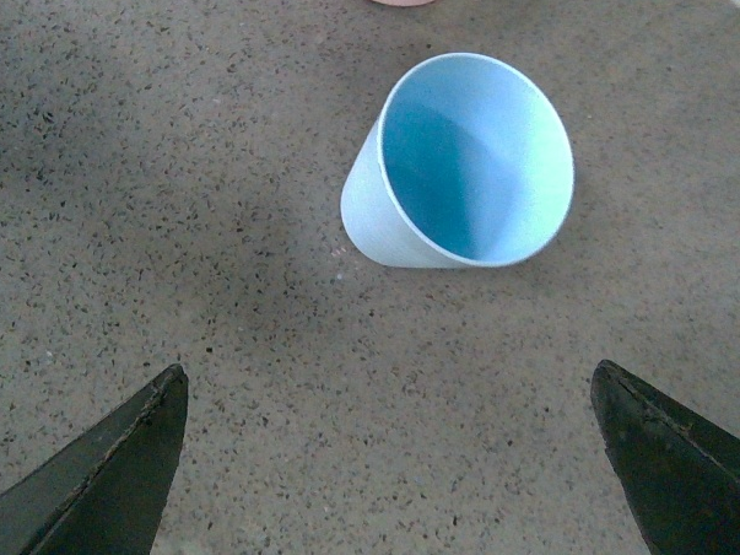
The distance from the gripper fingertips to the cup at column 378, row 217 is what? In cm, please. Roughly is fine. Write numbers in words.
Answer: nine centimetres
